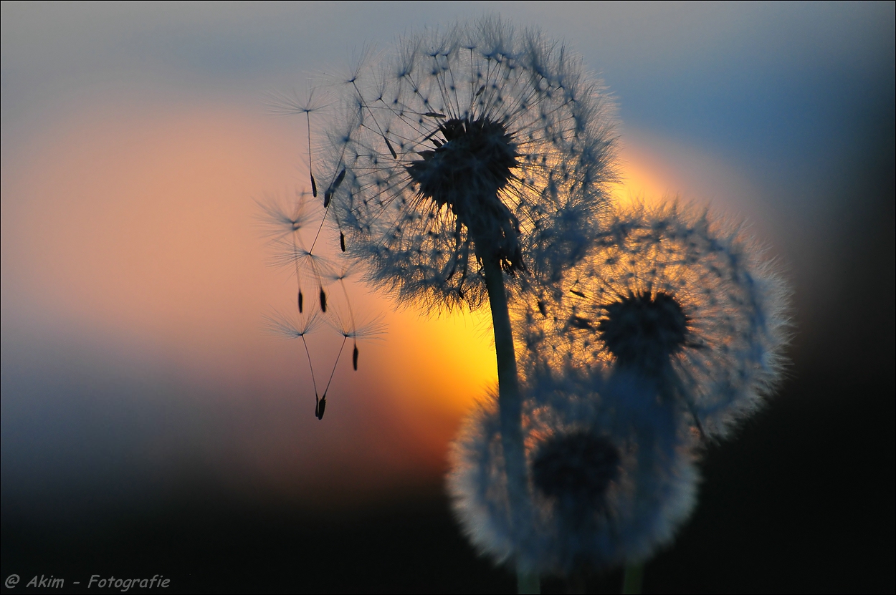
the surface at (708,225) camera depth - 4.0 in
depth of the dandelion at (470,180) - 3.8 in
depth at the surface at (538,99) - 4.2 in
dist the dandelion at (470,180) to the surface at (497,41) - 1.1 in
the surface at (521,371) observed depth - 3.7 in
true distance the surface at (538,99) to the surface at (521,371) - 1.8 in
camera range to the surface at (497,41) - 4.1 in
